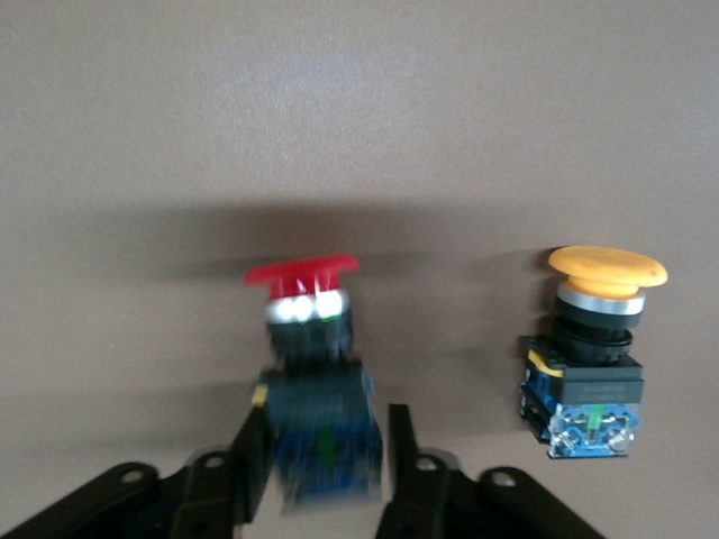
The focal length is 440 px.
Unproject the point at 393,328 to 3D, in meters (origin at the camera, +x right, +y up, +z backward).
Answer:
(0.013, -0.023, -0.178)

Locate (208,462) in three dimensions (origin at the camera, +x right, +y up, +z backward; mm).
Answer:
(-41, -51, -116)

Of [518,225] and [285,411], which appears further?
[518,225]

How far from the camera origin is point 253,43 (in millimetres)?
151

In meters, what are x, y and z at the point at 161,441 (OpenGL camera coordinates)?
(-0.085, -0.072, -0.182)

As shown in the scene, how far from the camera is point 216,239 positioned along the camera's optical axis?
0.542ft

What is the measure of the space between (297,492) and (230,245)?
0.090 m

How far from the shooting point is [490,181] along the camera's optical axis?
168 mm

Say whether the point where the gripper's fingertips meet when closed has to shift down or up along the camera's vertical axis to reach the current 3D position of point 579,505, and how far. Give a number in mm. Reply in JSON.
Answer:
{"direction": "down", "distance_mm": 53}

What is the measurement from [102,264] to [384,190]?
0.364 ft

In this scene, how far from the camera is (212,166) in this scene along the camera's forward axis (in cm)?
15.9

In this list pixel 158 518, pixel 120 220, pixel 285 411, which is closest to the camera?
pixel 158 518

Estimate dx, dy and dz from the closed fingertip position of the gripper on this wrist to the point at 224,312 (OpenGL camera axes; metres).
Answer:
(-0.044, 0.043, -0.008)

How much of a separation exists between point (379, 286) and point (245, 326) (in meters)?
0.056

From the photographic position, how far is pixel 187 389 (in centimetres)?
17.8

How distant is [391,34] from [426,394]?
0.142m

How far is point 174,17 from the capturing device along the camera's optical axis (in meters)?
0.147

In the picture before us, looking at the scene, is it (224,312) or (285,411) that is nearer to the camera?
(285,411)

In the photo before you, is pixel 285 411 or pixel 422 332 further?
pixel 422 332

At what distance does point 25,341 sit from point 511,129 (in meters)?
0.205

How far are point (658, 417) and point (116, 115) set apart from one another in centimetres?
25.9

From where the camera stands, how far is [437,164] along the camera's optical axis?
0.541 ft

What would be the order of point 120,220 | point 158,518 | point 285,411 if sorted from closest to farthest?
point 158,518
point 285,411
point 120,220

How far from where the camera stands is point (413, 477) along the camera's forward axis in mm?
110

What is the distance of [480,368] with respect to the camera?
185 millimetres

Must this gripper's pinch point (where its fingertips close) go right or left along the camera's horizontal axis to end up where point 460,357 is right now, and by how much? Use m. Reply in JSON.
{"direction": "right", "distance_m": 0.052}

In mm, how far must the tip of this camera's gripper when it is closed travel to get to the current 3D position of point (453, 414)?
57
